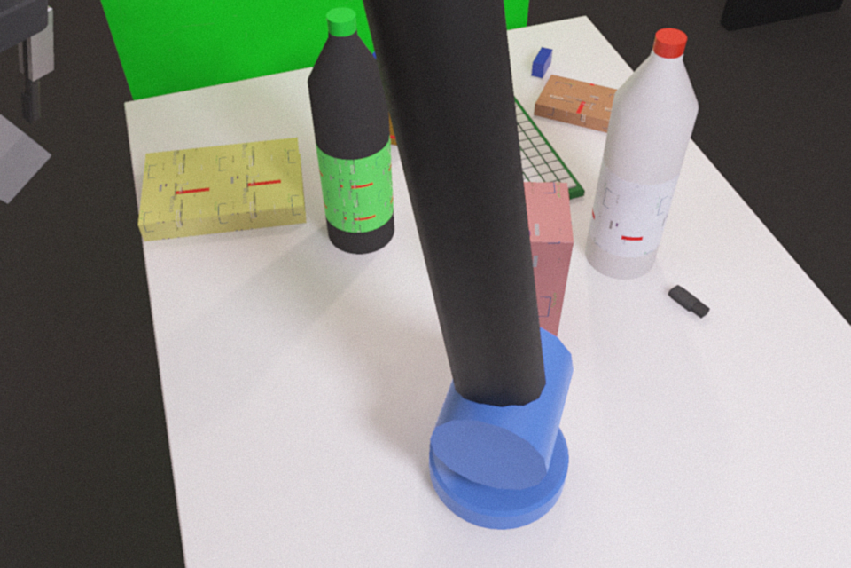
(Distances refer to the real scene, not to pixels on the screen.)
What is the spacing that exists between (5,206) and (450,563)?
2.13 meters

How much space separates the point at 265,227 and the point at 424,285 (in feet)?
0.77

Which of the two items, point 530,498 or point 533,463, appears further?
point 530,498

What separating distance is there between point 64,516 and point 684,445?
143.0 centimetres

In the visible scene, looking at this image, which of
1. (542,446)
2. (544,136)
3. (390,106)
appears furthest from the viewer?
(544,136)

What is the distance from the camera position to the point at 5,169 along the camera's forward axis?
2.364ft

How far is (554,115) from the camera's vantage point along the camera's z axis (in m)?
1.23

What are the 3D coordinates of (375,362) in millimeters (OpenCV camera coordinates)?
(-57, 89, 944)

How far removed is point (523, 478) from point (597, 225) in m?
0.37

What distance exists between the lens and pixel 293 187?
1.10 metres

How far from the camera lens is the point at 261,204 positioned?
107.7 centimetres

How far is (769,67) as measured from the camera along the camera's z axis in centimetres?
286.7

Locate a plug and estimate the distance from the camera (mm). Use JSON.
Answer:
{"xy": [688, 301], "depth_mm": 984}

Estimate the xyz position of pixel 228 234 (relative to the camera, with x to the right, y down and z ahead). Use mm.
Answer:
(-258, -64, 1084)

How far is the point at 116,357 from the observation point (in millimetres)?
2065

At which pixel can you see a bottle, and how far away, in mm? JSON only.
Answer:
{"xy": [642, 161], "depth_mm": 887}

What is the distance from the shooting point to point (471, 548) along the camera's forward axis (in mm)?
796

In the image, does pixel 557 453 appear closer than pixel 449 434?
No

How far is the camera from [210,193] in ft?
3.58
